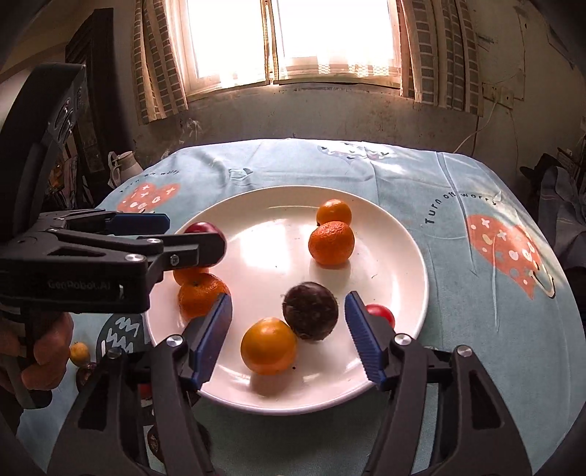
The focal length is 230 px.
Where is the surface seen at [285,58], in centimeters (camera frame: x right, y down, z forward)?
(-2.2, -76.2, 73.0)

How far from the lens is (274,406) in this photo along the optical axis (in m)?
0.102

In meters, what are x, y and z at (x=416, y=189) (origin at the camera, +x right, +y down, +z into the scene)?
(0.179, -0.069, 0.279)

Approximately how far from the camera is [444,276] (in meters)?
0.174

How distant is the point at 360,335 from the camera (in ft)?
0.296

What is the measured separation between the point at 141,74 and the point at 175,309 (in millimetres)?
1132

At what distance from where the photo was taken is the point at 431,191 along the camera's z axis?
0.275m

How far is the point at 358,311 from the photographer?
101mm

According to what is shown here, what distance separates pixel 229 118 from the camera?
96.9 centimetres

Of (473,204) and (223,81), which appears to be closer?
(473,204)

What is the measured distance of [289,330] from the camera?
135mm

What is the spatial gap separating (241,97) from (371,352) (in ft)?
3.636

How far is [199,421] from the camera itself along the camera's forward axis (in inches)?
4.51

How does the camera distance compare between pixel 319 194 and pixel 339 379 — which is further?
pixel 319 194

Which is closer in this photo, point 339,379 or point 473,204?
point 339,379

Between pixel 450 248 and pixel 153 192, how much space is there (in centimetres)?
48.1

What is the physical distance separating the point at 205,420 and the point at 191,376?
4.36 inches
